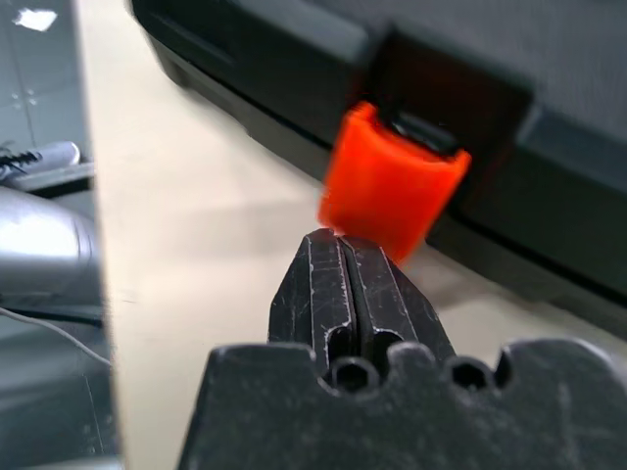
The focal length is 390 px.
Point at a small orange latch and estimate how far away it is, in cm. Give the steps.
Pixel: (390, 185)
Edge pixels: (332, 158), (440, 211)
Apparent size = √((440 - 332)² + (211 - 158)²) = 120 px
True size ≈ 2.9 cm
Depth = focal length · true size / apparent size = 390 · 2.9 / 120 = 9.4 cm
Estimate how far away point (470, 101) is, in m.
0.09
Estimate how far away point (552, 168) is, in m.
0.08
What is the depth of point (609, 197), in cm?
8.0
